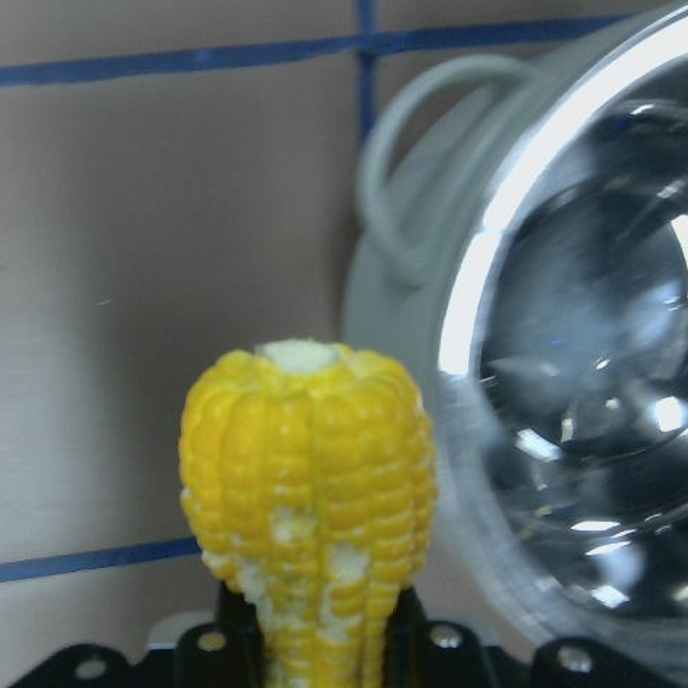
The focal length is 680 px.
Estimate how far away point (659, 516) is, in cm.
32.1
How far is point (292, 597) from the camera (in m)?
0.13
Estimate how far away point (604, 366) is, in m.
0.33
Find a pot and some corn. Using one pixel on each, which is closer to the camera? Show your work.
Pot: at (570, 357), depth ≈ 33.1 cm
Corn: at (310, 487), depth ≈ 12.1 cm
Comparison: 12.1 < 33.1
Answer: corn
